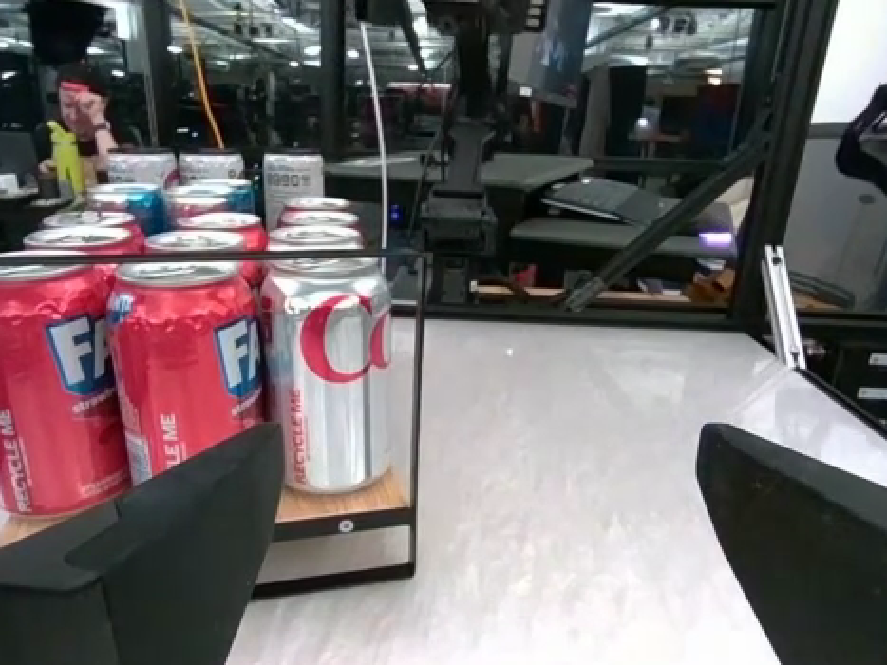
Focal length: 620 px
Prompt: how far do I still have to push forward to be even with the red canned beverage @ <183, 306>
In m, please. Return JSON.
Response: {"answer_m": 0.15}

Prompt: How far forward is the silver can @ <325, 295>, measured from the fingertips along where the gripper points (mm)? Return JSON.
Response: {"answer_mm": 175}

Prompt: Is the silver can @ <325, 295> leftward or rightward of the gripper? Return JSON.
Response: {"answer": "left"}

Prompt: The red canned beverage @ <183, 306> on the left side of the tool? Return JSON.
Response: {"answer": true}

